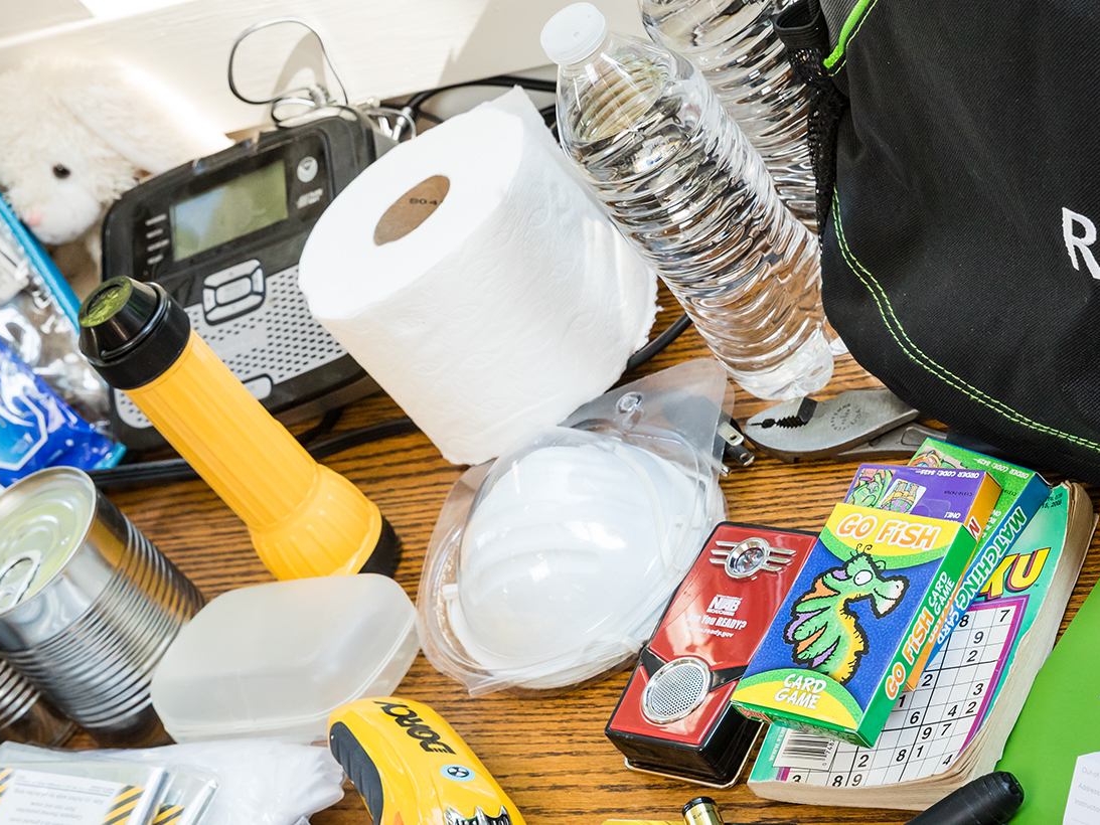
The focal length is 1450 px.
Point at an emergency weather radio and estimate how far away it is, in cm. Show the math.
Location: (245, 263)
Edge pixels: (158, 444), (262, 135)
Apparent span = sqrt((262 - 158)^2 + (444 - 135)^2) = 326 px
Actual span ≈ 13.1 cm
Distance from the camera = focal length * actual span / apparent span = 1450 * 13.1 / 326 = 58.3 cm
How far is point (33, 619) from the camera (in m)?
0.443
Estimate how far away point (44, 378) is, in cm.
61.1
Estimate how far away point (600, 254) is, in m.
0.480
